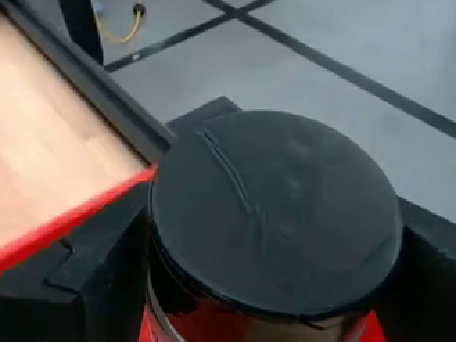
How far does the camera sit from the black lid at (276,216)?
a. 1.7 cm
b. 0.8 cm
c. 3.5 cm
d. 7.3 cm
d
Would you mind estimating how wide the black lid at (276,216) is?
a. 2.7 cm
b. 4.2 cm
b
